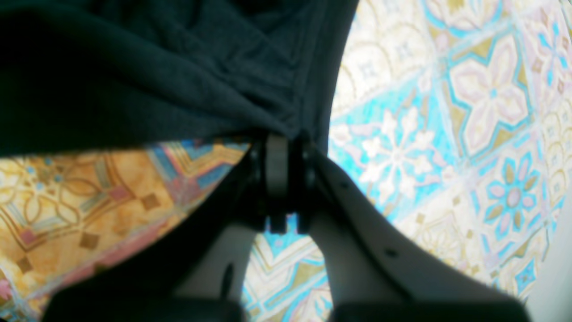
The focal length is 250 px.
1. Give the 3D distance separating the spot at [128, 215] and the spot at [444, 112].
about 20.3 centimetres
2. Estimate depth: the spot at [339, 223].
about 7.0 centimetres
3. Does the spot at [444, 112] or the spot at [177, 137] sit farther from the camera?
the spot at [444, 112]
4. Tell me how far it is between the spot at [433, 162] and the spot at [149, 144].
about 17.7 centimetres
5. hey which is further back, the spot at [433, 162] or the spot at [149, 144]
the spot at [433, 162]
